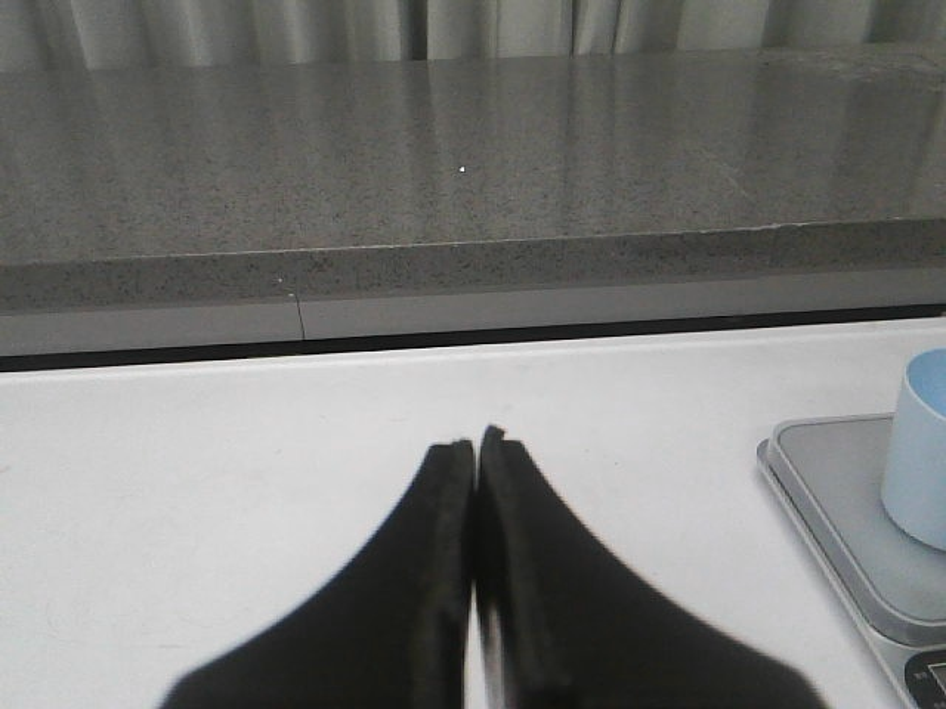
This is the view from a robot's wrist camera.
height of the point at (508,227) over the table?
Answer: roughly 0.095 metres
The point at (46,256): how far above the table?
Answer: roughly 0.095 metres
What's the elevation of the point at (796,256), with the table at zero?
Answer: roughly 0.069 metres
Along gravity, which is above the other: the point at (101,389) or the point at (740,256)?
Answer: the point at (740,256)
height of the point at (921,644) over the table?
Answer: roughly 0.022 metres
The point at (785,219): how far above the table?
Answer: roughly 0.096 metres
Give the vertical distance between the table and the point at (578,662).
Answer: roughly 0.279 metres
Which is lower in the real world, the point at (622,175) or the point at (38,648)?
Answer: the point at (38,648)
